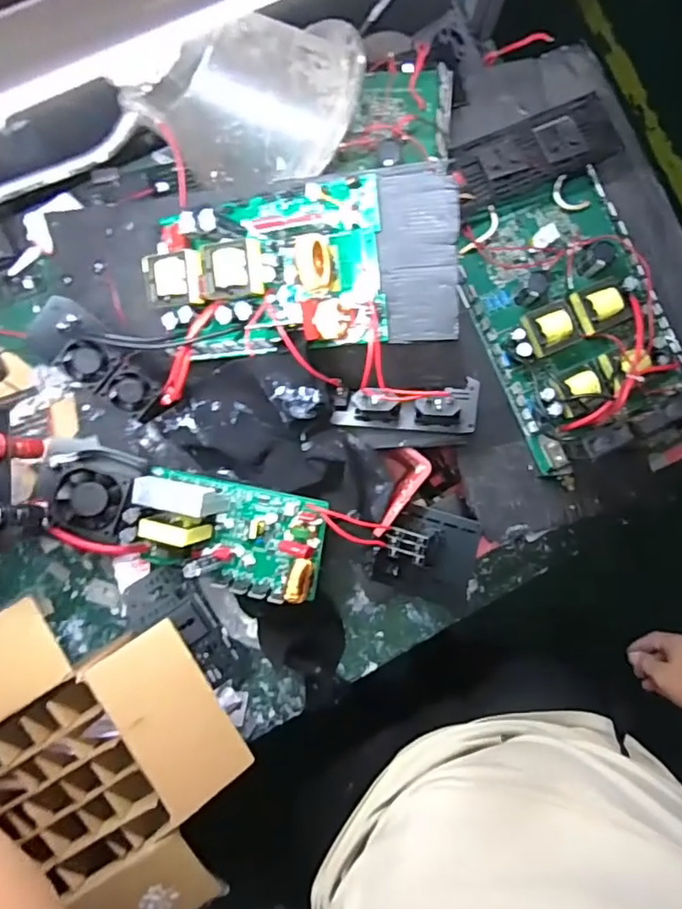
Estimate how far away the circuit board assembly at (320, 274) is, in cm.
46.5
